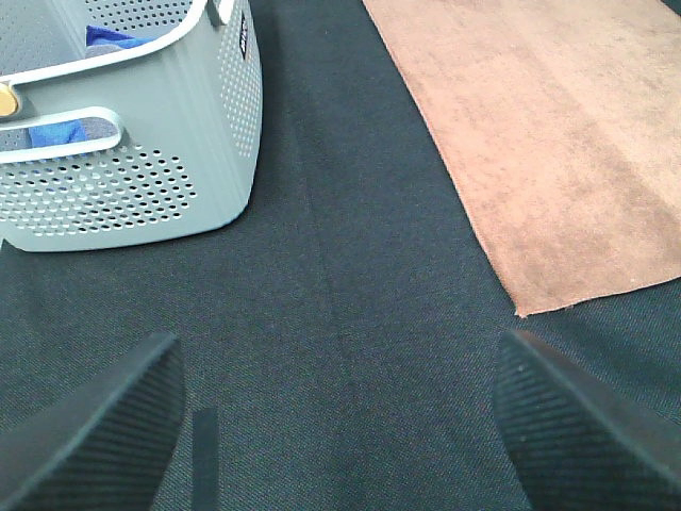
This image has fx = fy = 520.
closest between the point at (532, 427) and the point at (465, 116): point at (532, 427)
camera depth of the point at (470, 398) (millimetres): 353
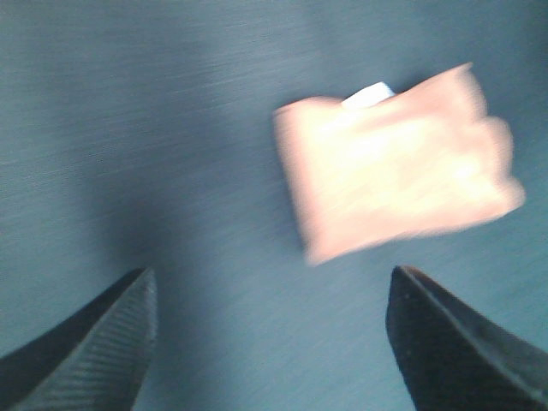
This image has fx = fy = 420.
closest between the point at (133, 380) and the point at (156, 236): point at (133, 380)
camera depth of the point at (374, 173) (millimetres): 356
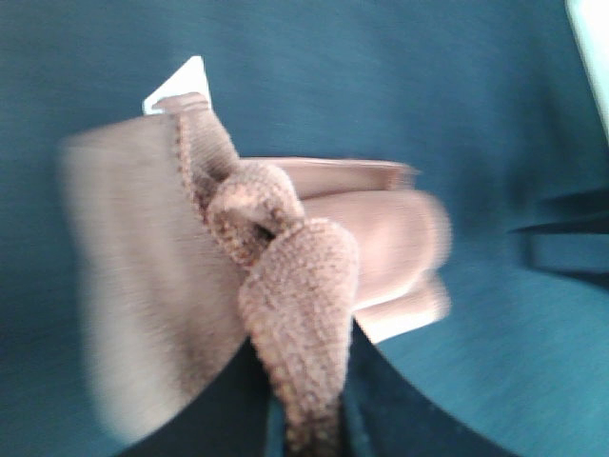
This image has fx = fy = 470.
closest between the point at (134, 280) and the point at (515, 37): point at (134, 280)
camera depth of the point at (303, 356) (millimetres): 80
